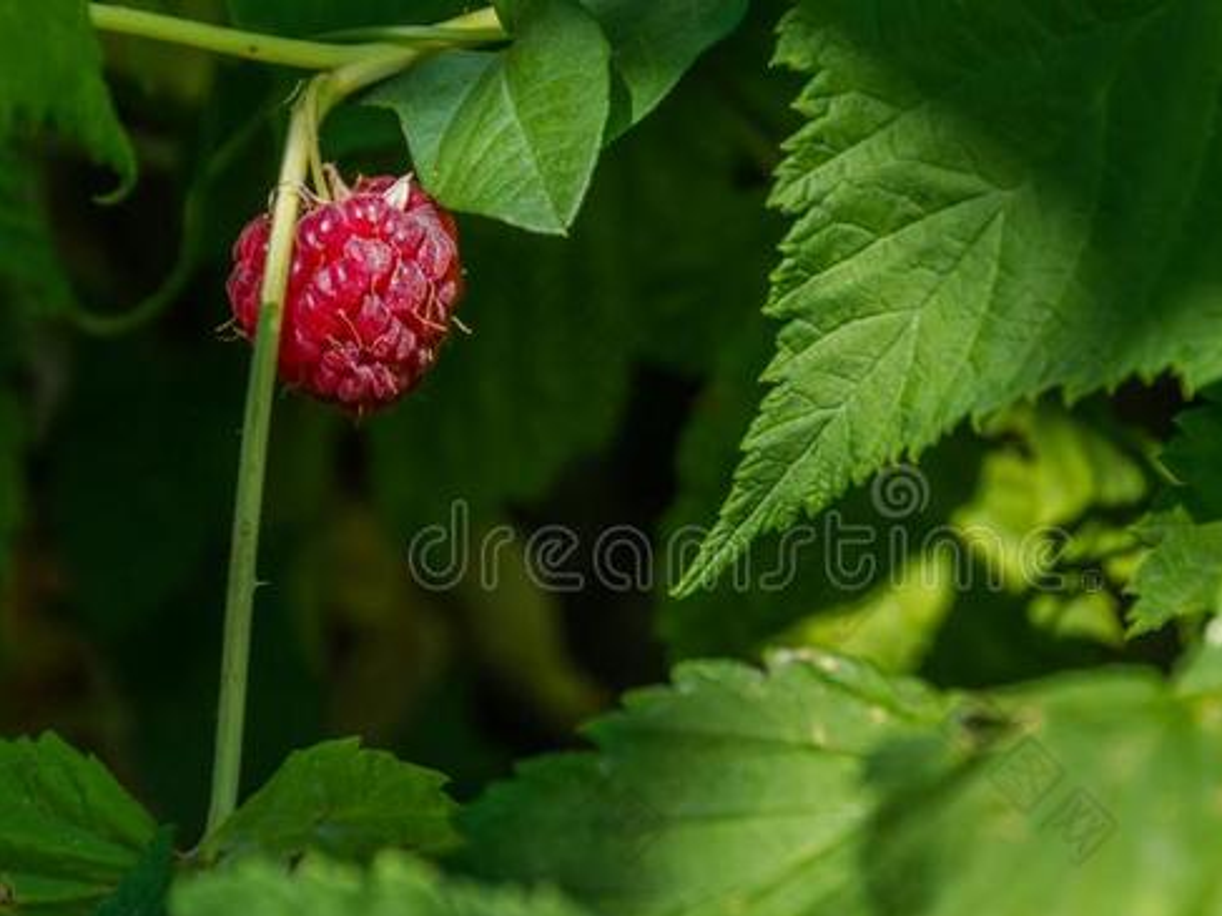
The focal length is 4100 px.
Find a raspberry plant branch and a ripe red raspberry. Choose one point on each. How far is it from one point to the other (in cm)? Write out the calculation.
Raspberry plant branch: at (252, 463), depth ~ 32.2 cm
Ripe red raspberry: at (357, 292), depth ~ 33.3 cm
Difference in the image plane ~ 1.6 cm
Depth difference = 33.3 - 32.2 = 1.1 cm
Total distance = sqrt(difference in the image plane**2 + depth difference**2) = sqrt(1.6**2 + 1.1**2) = 1.9 cm
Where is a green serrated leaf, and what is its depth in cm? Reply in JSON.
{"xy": [708, 804], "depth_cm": 27.6}
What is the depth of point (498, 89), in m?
0.334
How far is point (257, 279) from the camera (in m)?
0.339
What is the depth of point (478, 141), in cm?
33.2
